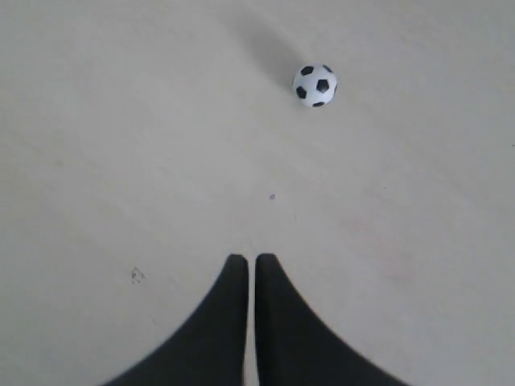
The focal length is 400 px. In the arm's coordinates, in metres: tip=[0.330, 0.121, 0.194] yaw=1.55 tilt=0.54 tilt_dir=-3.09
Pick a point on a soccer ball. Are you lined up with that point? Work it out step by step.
Soccer ball: pixel (315, 82)
Going straight down, the gripper lands at: (260, 260)
Gap right in the image ≈ 0.041 m
Gap up in the image ≈ 0.138 m
Image right, in the arm's axes = (cos(yaw), sin(yaw)) = (cos(1.55), sin(1.55)) = (0.021, 1.000)
Image up, in the arm's axes = (-sin(yaw), cos(yaw)) = (-1.000, 0.021)
Move = gap right · image right + gap up · image up = 0.041 · (0.021, 1.000) + 0.138 · (-1.000, 0.021) = (-0.137, 0.044) m
Goal = tip + move = (0.330, 0.121) + (-0.137, 0.044) = (0.193, 0.165) m
Length of the move = √((-0.137)² + 0.044²) = 0.144 m
Lined up (within 0.02 m)? 0.144 ≥ 0.02, so no
